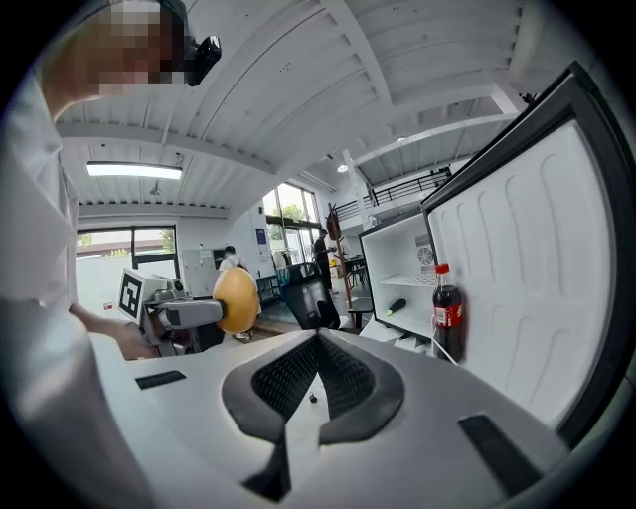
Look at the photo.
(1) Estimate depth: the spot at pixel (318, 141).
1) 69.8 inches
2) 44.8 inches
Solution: 1
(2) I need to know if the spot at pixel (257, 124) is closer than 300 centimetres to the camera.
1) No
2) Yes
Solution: 2
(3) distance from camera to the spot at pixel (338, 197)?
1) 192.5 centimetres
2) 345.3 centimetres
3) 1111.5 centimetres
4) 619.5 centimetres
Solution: 4
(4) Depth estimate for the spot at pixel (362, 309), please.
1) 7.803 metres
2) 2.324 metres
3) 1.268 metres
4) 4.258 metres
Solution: 3
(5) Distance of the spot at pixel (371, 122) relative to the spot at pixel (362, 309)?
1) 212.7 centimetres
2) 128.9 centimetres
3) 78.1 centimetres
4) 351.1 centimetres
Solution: 1
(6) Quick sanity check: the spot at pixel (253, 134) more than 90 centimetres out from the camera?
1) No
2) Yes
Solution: 2
